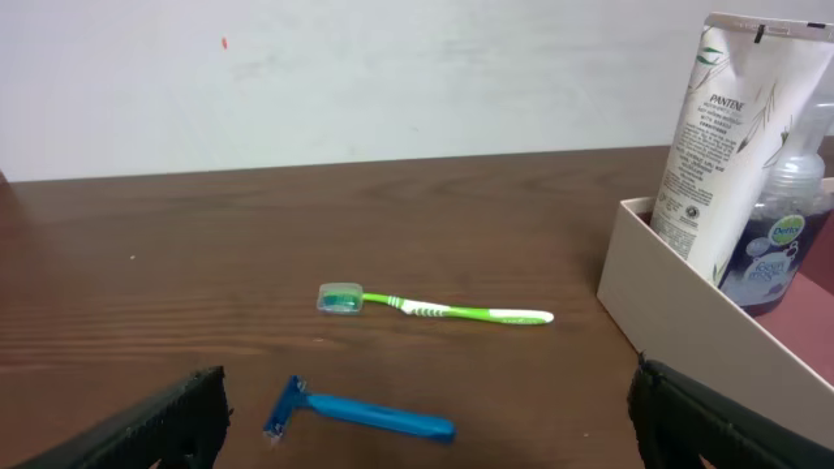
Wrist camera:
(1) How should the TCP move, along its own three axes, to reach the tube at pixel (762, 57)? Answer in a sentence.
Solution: In gripper coordinates, the offset from the fingertips to the tube at pixel (762, 57) is 17.3cm right, 6.0cm up and 15.9cm forward.
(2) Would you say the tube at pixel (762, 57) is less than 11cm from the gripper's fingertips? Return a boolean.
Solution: False
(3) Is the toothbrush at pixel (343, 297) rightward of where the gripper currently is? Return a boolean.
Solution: False
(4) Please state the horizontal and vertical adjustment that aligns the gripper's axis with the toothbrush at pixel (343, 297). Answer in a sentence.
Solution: The sideways and vertical offset from the gripper's axis to the toothbrush at pixel (343, 297) is 6.2cm left and 12.6cm down.
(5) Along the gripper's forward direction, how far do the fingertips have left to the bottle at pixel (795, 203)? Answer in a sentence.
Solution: The forward distance from the fingertips along the gripper's axis to the bottle at pixel (795, 203) is 18.0cm.
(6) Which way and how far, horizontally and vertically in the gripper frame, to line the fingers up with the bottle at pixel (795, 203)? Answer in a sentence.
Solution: In the gripper's frame, pointing the fingers straight at the bottle at pixel (795, 203) calls for a shift of 24.1cm right and 2.7cm down.
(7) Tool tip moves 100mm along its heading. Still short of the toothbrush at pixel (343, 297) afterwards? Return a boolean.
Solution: True
